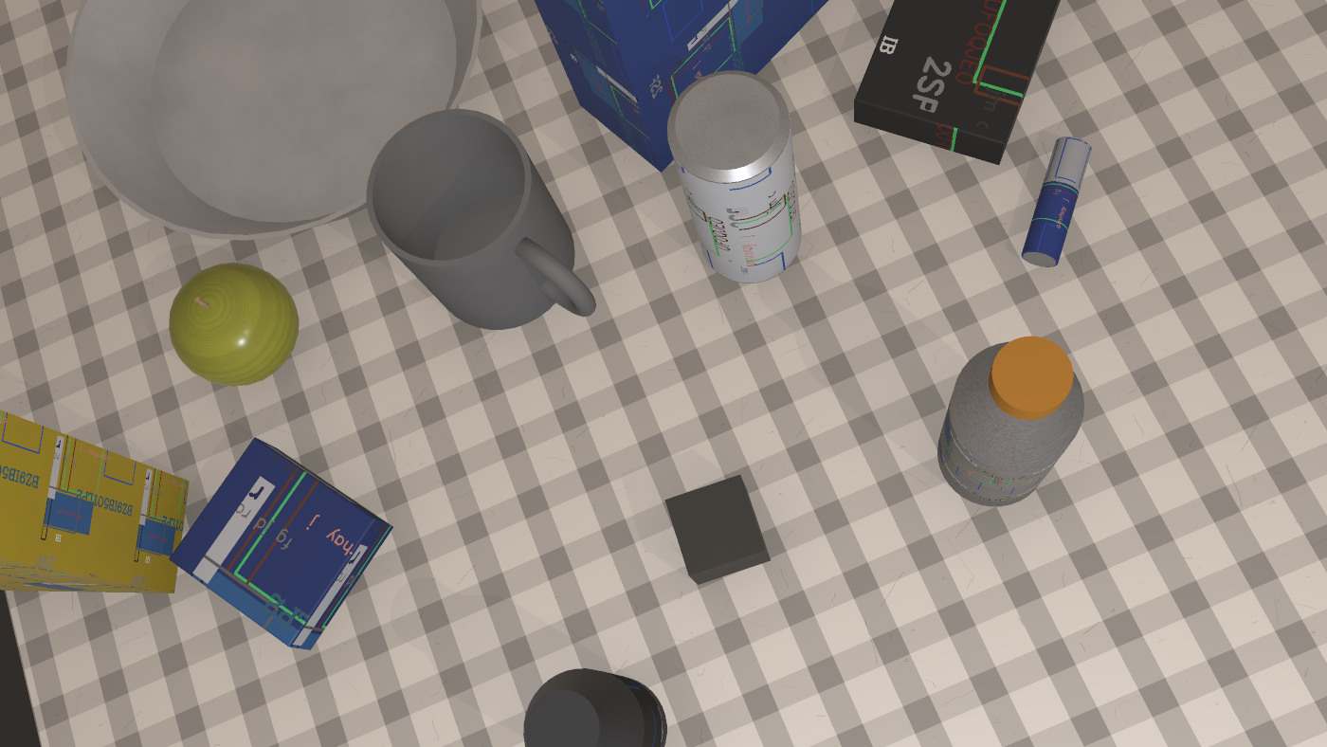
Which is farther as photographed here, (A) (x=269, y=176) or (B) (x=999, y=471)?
(A) (x=269, y=176)

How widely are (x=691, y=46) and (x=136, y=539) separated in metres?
0.36

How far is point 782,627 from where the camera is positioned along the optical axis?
0.61m

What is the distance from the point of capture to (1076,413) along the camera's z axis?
507 millimetres

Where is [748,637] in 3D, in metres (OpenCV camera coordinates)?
(0.041, 0.128, 0.608)

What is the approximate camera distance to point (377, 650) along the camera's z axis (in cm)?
63.2

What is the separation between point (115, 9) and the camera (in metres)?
0.72

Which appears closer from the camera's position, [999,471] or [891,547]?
[999,471]

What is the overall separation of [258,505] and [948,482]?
0.34 metres

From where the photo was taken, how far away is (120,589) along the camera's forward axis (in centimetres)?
64.1

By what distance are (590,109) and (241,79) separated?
0.698 feet

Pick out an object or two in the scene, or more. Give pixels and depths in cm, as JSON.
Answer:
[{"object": "mug", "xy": [465, 207], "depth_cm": 68.8}, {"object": "battery", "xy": [1056, 202], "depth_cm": 62.6}]

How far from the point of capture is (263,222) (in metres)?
0.70

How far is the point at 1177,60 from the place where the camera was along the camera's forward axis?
25.84 inches

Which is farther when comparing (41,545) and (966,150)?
(966,150)

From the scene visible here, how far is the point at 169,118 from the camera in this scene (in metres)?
0.73

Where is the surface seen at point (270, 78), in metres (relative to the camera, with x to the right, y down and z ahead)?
(-0.228, -0.171, 0.729)

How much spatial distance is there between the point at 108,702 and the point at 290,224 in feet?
0.87
